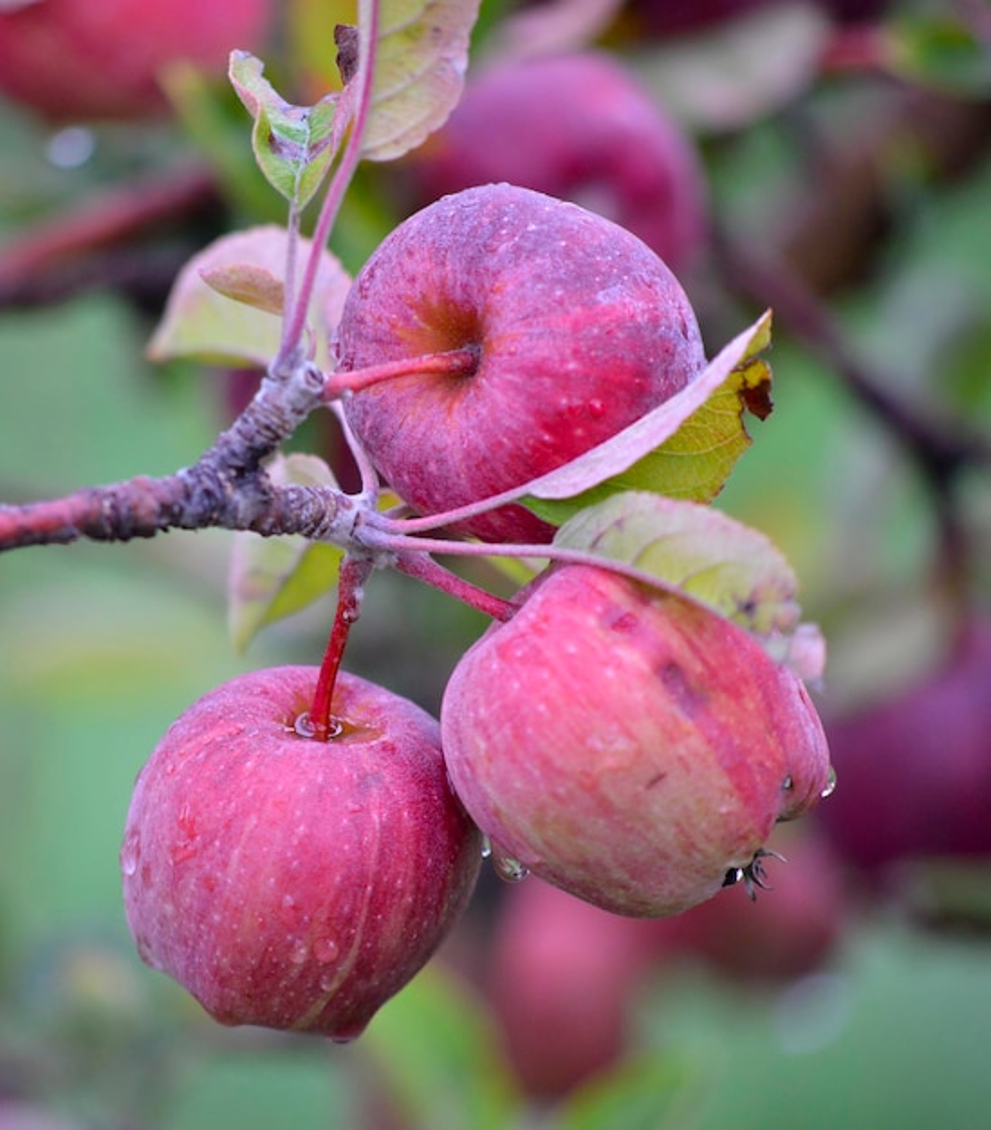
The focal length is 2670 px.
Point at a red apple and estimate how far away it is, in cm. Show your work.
Pixel: (629, 742)
Edge pixels: (452, 681), (809, 807)
Apparent size = √((809 − 452)² + (807 − 681)²) = 379 px
True size ≈ 6.1 cm
Distance from the camera = focal length × true size ÷ apparent size = 2670 × 6.1 ÷ 379 = 43.0 cm
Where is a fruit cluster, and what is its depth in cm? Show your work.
Pixel: (526, 712)
Edge pixels: (338, 1037), (627, 235)
Apparent size = √((627 − 338)² + (1037 − 235)²) = 852 px
True size ≈ 14.2 cm
Distance from the camera = focal length × true size ÷ apparent size = 2670 × 14.2 ÷ 852 = 44.5 cm
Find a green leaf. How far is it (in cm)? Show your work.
Pixel: (672, 439)
Edge pixels: (546, 518), (769, 374)
Apparent size = √((769 − 546)² + (518 − 374)²) = 265 px
True size ≈ 4.4 cm
Distance from the camera = focal length × true size ÷ apparent size = 2670 × 4.4 ÷ 265 = 44.3 cm
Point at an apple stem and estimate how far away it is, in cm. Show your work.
Pixel: (338, 643)
Edge pixels: (314, 739), (358, 555)
Apparent size = √((358 − 314)² + (739 − 555)²) = 189 px
True size ≈ 3.2 cm
Distance from the camera = focal length × true size ÷ apparent size = 2670 × 3.2 ÷ 189 = 45.2 cm
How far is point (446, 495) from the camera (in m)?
0.45
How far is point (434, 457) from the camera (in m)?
0.45
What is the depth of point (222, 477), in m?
0.43
